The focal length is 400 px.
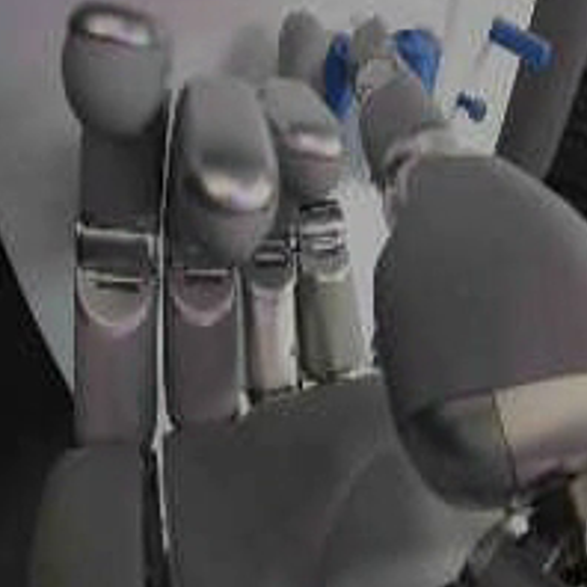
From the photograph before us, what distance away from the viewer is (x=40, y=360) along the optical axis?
0.466 ft

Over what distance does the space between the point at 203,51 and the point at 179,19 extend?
0.013 meters

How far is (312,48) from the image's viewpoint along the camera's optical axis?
5.65 inches

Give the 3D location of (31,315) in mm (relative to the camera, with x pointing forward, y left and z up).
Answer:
(132, 94, -12)

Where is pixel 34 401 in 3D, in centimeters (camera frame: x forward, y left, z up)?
(15.0, 10.6, -4.1)

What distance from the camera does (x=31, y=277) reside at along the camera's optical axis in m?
0.121

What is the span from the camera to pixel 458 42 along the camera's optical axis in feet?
0.668

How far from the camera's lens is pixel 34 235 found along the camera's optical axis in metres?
0.114

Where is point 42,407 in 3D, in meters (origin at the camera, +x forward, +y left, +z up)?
(0.154, 0.104, -0.044)

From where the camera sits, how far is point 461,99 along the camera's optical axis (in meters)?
0.226

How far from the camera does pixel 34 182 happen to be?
106 millimetres

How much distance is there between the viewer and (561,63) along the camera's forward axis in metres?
0.410

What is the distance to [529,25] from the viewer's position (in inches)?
10.92
